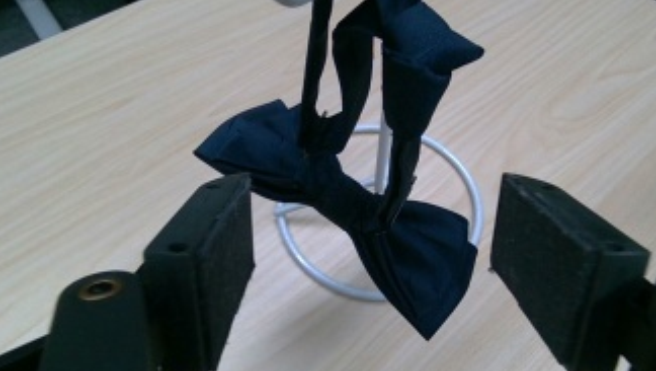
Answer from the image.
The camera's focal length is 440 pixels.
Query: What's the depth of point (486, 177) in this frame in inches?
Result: 12.4 inches
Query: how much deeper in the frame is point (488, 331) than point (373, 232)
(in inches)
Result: 3.2 inches
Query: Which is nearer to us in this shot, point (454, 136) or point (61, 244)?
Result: Point (61, 244)
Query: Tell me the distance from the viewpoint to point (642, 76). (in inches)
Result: 14.7 inches
